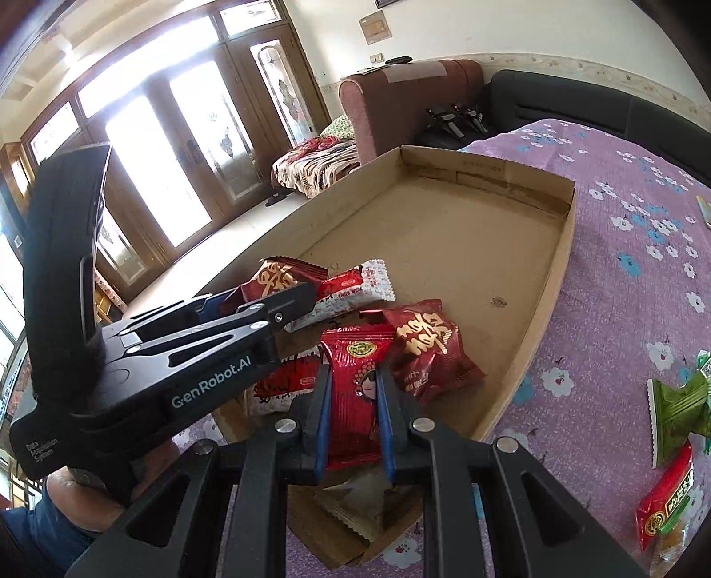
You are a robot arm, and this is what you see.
Measured point to point, the white-and-red packet at 356,289 and the bright red packet at 356,400 are 7.4cm apart.
Between the white-and-red packet at 356,289 and the bright red packet at 356,400, the one more in the foreground is the bright red packet.
Of the spot at 444,227 and the spot at 322,335, nearest the camera position is the spot at 322,335.
The difference in camera distance, the spot at 207,187 minus the spot at 258,456, is 233.4cm.
Of the spot at 138,367 and the spot at 151,158, the one nearer the lens is the spot at 138,367.
The spot at 425,96 is at a depth of 105.5cm.
